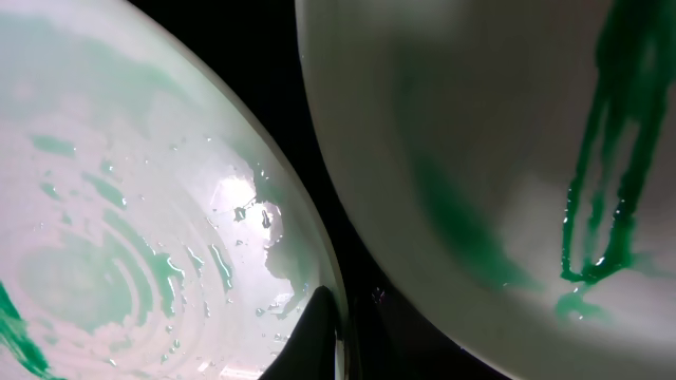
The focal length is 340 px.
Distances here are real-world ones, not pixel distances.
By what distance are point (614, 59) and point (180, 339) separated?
14.3 centimetres

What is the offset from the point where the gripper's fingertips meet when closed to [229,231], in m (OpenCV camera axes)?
(-0.030, -0.023, 0.003)

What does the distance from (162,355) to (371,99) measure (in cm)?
11.4

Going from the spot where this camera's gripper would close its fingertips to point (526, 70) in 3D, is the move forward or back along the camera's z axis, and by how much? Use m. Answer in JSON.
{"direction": "back", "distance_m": 0.023}

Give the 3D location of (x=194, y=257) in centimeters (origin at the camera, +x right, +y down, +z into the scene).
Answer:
(-4.2, 2.1, 10.3)

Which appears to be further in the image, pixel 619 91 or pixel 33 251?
pixel 33 251

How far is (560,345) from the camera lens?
9.2 centimetres

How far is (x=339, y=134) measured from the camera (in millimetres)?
81

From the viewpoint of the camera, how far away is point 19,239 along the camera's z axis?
106mm

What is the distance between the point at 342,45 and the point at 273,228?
5.0 centimetres

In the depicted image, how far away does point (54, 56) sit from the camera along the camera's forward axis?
8.5cm

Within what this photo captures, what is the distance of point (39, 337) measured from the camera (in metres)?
0.12

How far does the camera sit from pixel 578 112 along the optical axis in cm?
7.4

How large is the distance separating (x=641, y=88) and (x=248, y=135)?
8.7 centimetres

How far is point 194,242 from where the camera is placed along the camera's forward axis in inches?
3.98

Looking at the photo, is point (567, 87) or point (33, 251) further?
point (33, 251)

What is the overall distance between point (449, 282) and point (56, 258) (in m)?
0.12

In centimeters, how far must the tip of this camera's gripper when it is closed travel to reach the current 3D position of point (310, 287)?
1.0

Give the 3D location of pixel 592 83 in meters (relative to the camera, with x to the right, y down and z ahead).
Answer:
(0.054, -0.022, 0.071)

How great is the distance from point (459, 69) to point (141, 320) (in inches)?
4.86

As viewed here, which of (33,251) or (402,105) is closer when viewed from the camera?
(402,105)

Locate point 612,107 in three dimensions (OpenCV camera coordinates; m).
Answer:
(0.059, -0.017, 0.072)

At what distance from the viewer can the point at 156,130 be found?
9.0 cm

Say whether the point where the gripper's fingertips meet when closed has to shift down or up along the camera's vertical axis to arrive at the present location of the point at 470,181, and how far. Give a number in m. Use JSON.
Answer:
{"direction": "up", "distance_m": 0.037}

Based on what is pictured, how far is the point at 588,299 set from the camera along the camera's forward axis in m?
0.09
